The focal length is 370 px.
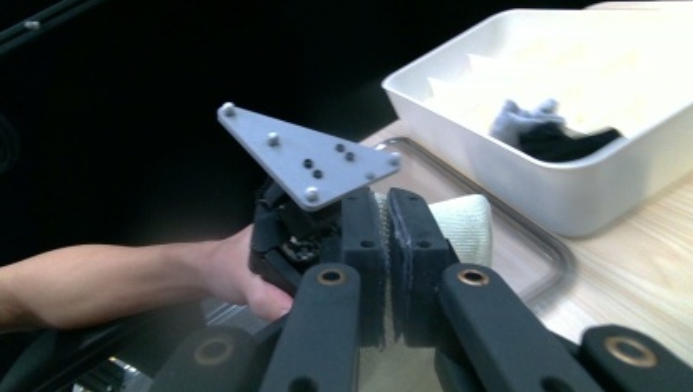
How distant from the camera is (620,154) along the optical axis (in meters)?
0.218

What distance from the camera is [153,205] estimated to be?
123.5 cm

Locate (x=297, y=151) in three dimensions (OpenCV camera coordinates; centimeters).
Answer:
(-2.3, -2.1, 17.3)

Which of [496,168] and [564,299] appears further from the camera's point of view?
[496,168]

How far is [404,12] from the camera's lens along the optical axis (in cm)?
122.4

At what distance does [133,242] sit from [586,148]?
138.8cm

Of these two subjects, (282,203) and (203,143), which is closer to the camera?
(282,203)

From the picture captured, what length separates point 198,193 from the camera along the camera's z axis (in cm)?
126.7

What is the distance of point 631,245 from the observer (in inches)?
9.61

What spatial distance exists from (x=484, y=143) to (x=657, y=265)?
0.134 metres

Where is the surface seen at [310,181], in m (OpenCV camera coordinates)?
(-0.016, -0.007, 0.166)

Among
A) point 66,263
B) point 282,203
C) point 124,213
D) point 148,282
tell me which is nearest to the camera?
point 282,203

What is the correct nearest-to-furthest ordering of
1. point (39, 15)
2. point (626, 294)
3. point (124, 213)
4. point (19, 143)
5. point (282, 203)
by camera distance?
point (282, 203) → point (626, 294) → point (39, 15) → point (19, 143) → point (124, 213)

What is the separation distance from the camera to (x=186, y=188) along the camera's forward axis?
1.247 m

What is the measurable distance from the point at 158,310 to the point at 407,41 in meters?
1.199

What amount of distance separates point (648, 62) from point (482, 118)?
149 millimetres

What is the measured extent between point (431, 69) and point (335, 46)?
82.7 cm

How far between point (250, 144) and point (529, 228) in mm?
229

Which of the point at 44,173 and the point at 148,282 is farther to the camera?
the point at 44,173

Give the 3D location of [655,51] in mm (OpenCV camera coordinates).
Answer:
(275, -129, 320)

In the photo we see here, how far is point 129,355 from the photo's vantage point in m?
0.371

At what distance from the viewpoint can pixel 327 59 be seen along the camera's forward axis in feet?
3.981

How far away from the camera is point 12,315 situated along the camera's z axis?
362 millimetres
